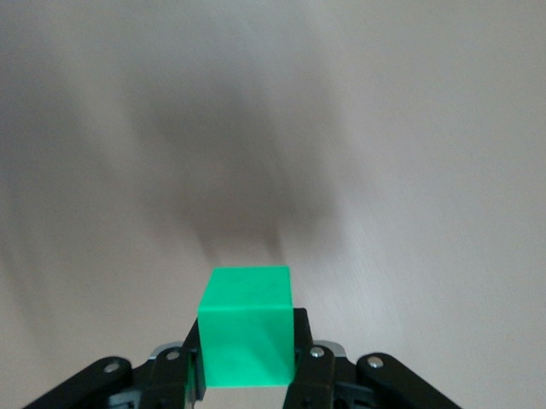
Point column 153, row 27 sits 8 inches from the camera.
Looking through the camera, point column 317, row 28 is about 8 inches away.
The green cube at column 246, row 328 has a depth from the camera of 5 inches.
The depth of point column 95, row 158 is 9 inches.
Checking point column 332, row 368 against point column 398, row 208, the one with less depth is point column 332, row 368.
The picture puts point column 525, row 17 at a depth of 8 inches.
Taking depth into account, the green cube at column 246, row 328 and point column 317, row 28 are 7 inches apart.
